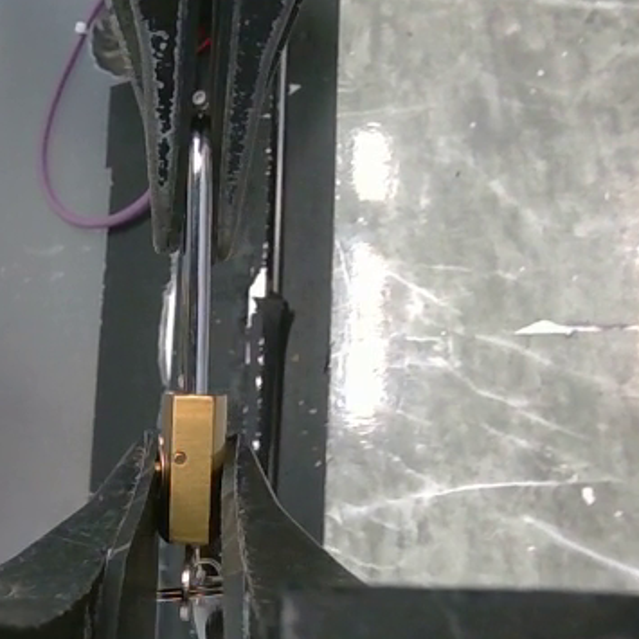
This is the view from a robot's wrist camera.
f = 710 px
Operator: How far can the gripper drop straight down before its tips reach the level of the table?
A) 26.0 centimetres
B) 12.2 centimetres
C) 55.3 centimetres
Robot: A
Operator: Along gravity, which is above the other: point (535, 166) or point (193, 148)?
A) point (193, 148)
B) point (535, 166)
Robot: A
